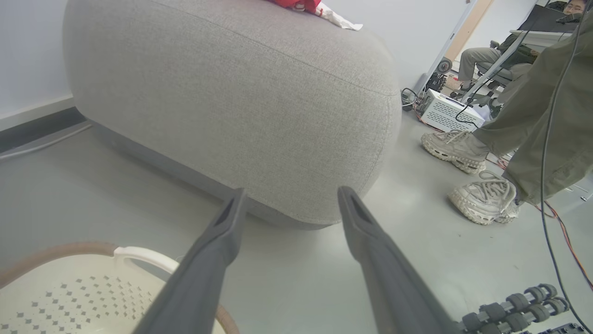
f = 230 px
[request] Moving your eyes upward from the bottom of the picture, which do you hit first: the shoe at x=482, y=198 or the clothing at x=515, y=131? Answer in JSON.
[reply] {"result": "the shoe"}
[request] Which half of the picture would contain the clothing at x=515, y=131, right or left, after a flip that keeps the left and right edges where they are? Answer in JSON.
[reply] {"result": "right"}
[request] If the photo were flipped upside down, which of the clothing at x=515, y=131 or the shoe at x=482, y=198 would end up nearer the bottom edge? Answer in JSON.
[reply] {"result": "the clothing"}
